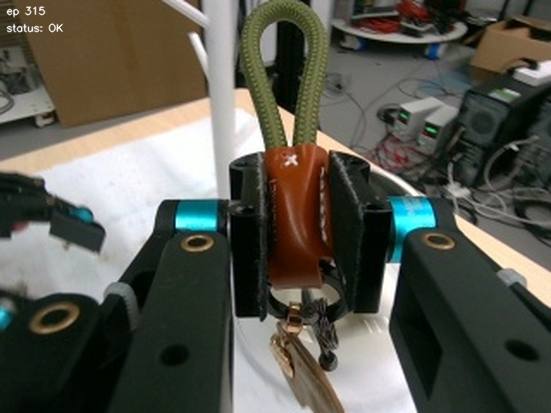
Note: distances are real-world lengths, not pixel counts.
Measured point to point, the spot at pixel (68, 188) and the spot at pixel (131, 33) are 150.6 centimeters apart.
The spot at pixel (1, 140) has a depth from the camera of 165.7 centimeters.
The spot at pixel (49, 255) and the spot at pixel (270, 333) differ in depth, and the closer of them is the spot at pixel (270, 333).
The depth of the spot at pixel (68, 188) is 41.6 centimeters.
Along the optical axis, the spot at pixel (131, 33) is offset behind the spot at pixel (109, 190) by 123.7 centimeters.
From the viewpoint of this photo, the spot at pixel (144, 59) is 175.1 centimeters away.
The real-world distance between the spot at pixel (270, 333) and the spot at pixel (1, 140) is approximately 190.2 centimeters.
